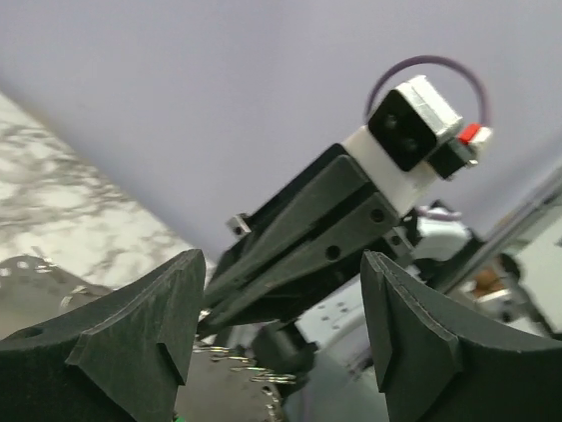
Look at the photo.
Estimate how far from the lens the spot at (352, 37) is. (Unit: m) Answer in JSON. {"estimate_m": 0.687}
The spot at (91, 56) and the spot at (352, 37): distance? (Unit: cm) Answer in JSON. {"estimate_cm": 49.0}
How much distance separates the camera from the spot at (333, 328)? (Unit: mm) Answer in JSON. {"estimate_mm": 519}
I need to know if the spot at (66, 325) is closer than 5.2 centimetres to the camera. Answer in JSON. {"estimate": false}
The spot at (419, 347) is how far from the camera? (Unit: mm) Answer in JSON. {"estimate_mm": 80}
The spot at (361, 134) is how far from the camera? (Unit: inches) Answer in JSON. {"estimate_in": 9.4}
